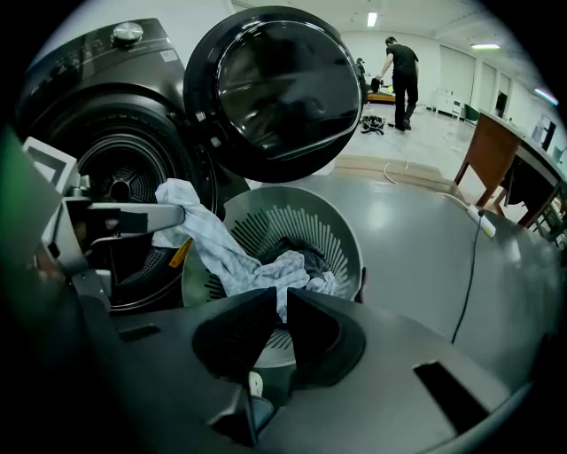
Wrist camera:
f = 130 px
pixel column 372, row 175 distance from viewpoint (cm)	78.1
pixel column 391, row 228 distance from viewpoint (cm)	44.3
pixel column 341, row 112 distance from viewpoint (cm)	25.5
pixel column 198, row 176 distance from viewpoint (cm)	30.2
